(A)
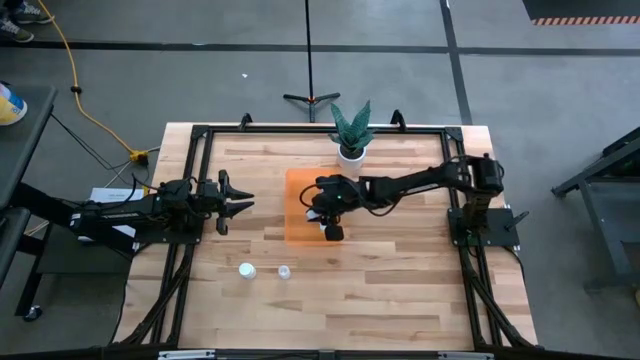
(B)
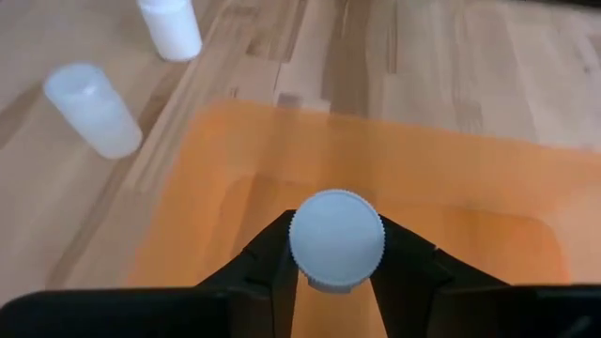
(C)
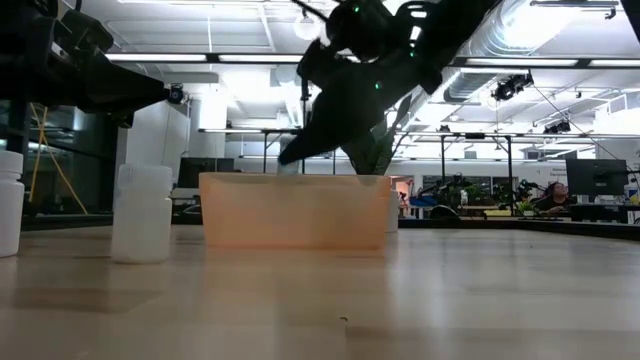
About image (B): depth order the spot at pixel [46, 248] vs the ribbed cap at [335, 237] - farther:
The spot at pixel [46, 248].
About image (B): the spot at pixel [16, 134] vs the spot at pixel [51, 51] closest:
The spot at pixel [16, 134].
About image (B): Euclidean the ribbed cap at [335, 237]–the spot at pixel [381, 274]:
0.7 inches.
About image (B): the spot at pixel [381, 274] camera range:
3.3 inches.
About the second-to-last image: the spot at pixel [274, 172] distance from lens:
8.5 inches.
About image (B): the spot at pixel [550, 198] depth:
7.9 inches.
